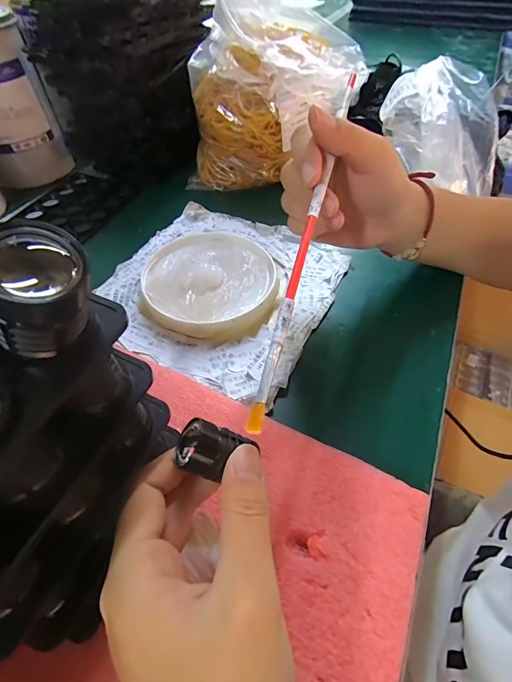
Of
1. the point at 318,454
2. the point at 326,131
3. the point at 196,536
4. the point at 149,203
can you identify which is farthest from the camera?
the point at 149,203

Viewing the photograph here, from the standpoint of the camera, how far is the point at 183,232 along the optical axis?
37.4 cm

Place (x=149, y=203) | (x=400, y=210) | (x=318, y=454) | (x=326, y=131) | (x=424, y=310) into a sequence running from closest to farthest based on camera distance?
(x=326, y=131)
(x=318, y=454)
(x=400, y=210)
(x=424, y=310)
(x=149, y=203)

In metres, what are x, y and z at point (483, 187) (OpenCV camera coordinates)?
(0.242, -0.163, 0.363)

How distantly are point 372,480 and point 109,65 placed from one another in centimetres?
44.4

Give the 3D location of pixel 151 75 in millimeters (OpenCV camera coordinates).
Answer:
(-114, -292, 375)

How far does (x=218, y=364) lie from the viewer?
0.268m

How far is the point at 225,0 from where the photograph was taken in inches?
12.81

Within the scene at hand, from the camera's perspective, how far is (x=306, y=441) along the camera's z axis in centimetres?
22.3

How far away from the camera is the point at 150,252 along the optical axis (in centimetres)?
35.2

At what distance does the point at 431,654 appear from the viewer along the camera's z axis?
1.029 ft

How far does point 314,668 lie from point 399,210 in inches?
10.62

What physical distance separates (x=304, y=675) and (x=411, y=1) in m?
1.382

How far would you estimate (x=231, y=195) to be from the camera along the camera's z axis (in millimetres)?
425

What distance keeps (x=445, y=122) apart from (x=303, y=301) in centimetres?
24.0

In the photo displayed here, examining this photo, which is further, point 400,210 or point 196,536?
point 400,210

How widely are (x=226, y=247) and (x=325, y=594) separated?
11.13 inches

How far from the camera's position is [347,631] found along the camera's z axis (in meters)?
0.166

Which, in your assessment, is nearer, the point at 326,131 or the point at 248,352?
the point at 326,131

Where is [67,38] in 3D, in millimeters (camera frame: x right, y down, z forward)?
(-177, -283, 320)

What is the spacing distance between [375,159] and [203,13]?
369 mm

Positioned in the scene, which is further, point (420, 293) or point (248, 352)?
point (420, 293)

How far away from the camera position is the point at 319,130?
187mm
